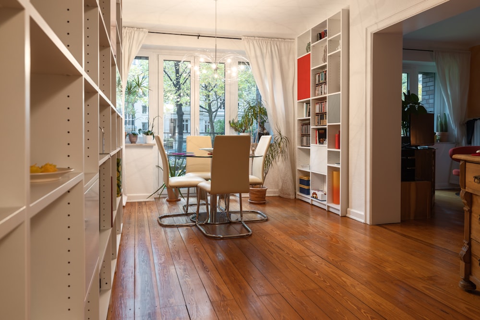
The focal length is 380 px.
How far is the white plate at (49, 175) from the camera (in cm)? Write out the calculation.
Endpoints: (30, 179), (73, 170)
True size ≈ 10.7 cm
Apparent size = √((73 − 30)² + (179 − 170)²) = 44 px
Depth = focal length × true size / apparent size = 380 × 10.7 / 44 = 92.4 cm
